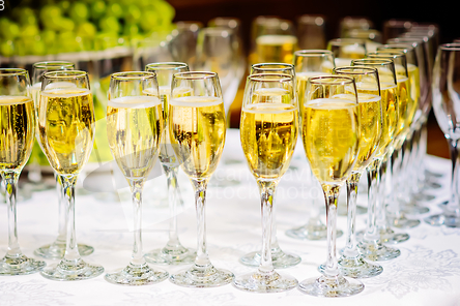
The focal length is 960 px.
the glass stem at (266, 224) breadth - 10 millimetres
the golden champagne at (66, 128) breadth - 54 millimetres
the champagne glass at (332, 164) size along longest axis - 202 millimetres
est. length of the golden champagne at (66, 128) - 84 millimetres
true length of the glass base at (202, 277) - 64 millimetres
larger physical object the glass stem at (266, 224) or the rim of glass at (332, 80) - the glass stem
